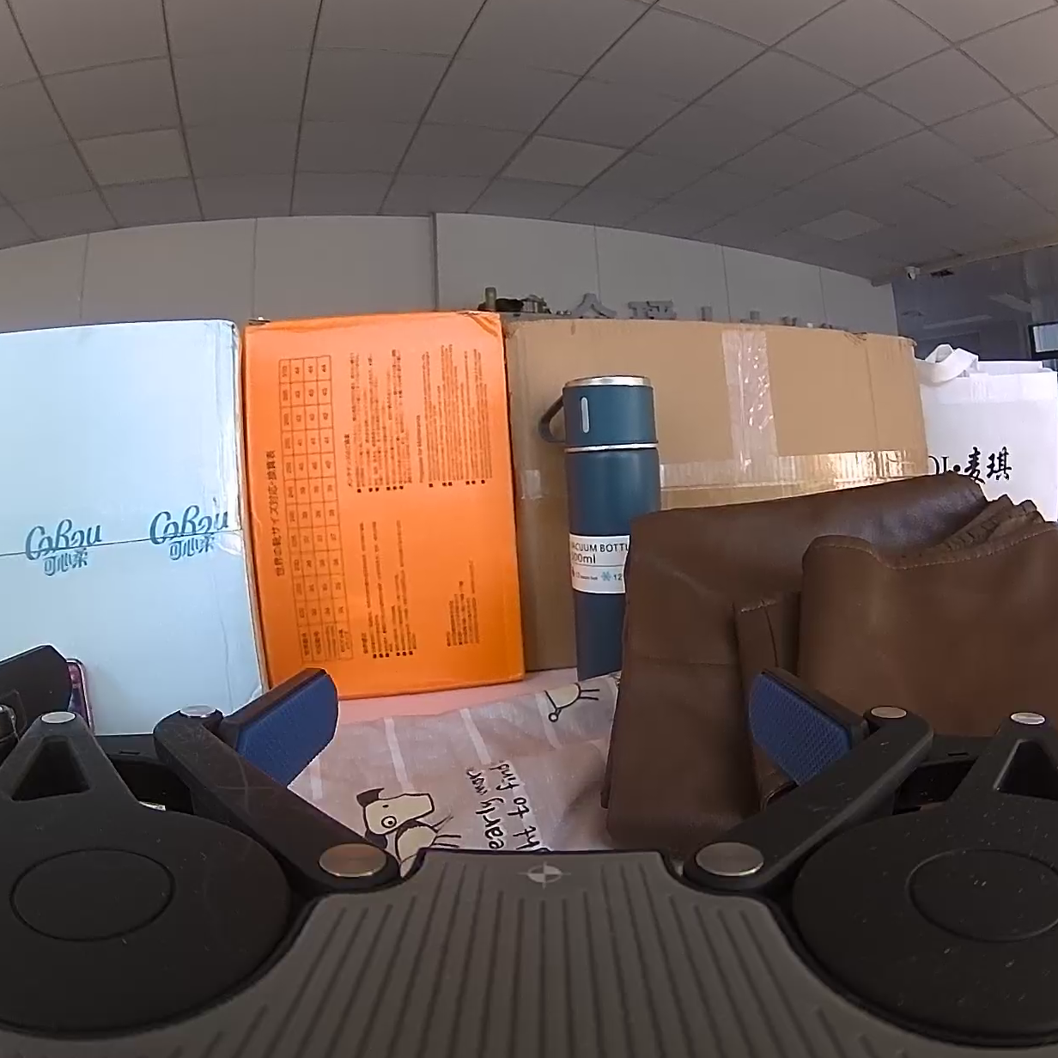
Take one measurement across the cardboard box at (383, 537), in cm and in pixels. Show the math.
Actual span: about 28.8 cm
Edge pixels: (369, 316), (393, 693)
Span in pixels = sqrt((393 - 369)^2 + (693 - 316)^2) = 378 px
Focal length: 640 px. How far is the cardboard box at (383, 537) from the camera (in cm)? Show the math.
Distance = focal length * actual span / span in pixels = 640 * 28.8 / 378 = 48.8 cm
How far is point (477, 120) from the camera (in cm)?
261.2
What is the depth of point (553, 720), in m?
0.363
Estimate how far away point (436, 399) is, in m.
0.466
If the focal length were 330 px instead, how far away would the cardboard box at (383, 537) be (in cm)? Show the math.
Distance = focal length * actual span / span in pixels = 330 * 28.8 / 378 = 25.1 cm
